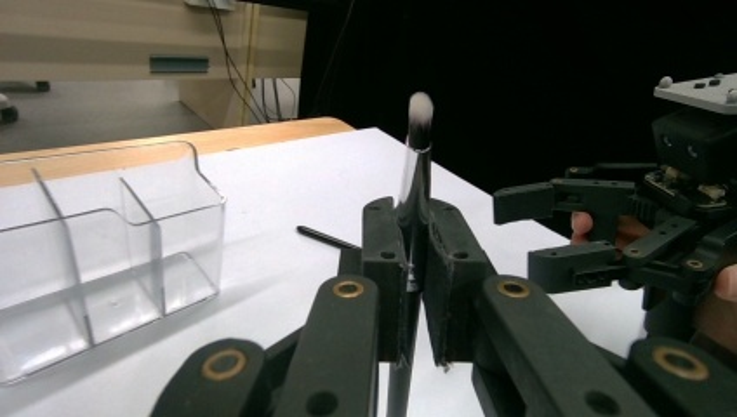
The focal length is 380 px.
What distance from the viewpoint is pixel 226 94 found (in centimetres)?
171.9

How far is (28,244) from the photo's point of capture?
0.560ft

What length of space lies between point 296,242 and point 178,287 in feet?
0.410

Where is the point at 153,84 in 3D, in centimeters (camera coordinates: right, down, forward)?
(-121.7, -70.2, 211.7)

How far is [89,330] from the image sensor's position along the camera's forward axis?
219 millimetres

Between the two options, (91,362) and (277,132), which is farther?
(277,132)

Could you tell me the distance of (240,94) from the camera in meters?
1.654

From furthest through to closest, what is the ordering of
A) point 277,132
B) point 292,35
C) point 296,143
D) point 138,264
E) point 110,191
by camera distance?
point 292,35 > point 277,132 > point 296,143 > point 110,191 > point 138,264

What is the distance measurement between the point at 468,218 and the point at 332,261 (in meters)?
0.210

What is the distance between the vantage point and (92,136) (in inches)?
60.11

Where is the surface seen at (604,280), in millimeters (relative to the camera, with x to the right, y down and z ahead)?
(119, 37, 190)

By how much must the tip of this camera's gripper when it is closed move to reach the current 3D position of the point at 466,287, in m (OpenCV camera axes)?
(0.010, 0.009, -0.036)

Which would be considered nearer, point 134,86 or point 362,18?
point 362,18

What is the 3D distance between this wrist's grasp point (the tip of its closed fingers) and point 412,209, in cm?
2.5

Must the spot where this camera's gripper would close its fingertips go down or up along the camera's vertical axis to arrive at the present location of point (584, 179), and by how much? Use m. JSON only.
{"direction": "up", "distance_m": 0.027}

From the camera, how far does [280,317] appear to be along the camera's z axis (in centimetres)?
28.3

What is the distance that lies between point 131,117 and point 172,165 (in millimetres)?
1812

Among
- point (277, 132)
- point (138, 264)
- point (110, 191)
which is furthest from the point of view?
point (277, 132)

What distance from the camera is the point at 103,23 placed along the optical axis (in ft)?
3.818

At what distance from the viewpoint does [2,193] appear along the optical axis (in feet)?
0.648

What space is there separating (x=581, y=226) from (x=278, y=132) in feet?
1.538

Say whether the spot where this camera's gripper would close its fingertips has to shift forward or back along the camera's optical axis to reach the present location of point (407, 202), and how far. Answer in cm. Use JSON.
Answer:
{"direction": "back", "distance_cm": 2.3}

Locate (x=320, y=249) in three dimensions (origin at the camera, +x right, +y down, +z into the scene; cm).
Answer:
(-4.6, 3.9, 36.0)

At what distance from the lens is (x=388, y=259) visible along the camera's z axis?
78 millimetres

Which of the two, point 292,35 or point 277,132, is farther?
point 292,35

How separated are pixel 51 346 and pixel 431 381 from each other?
23.4 centimetres

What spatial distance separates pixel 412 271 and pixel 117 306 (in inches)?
8.31
